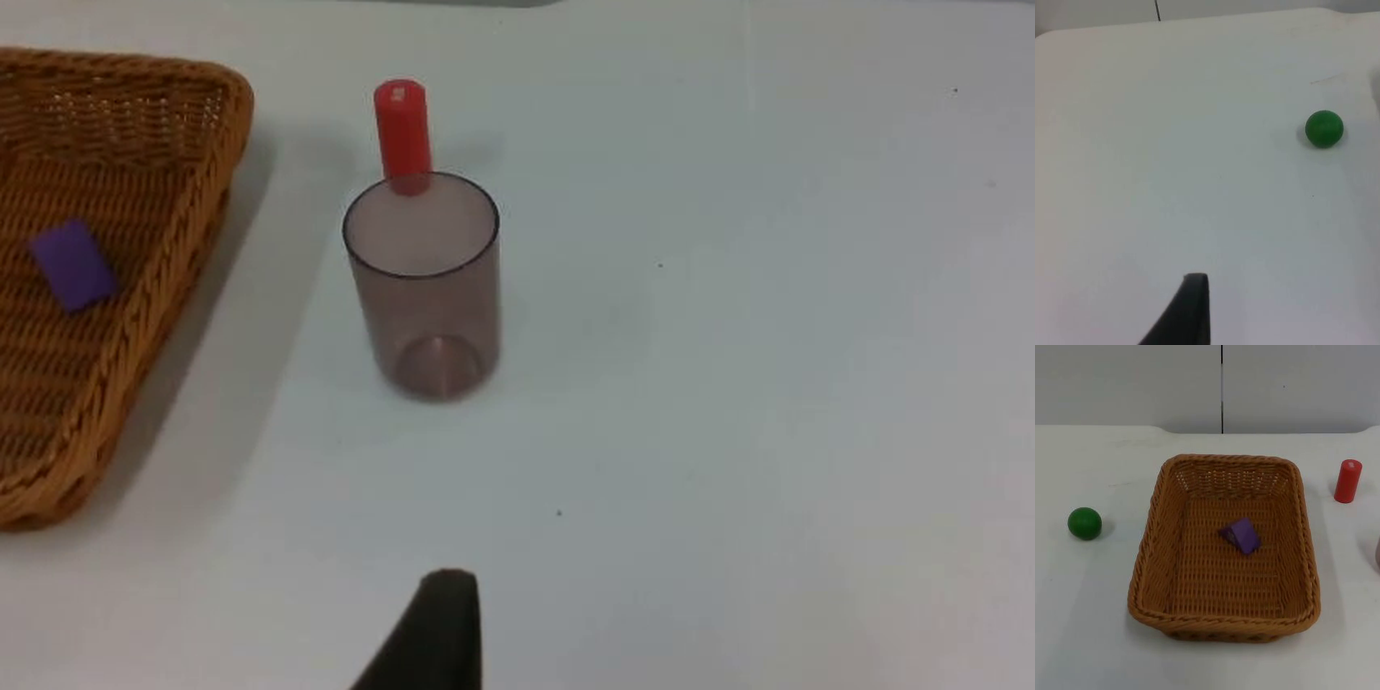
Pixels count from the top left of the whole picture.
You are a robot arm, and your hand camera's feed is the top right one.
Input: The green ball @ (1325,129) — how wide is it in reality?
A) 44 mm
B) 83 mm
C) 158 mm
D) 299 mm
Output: A
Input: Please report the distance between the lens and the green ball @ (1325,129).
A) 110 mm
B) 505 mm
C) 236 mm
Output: B
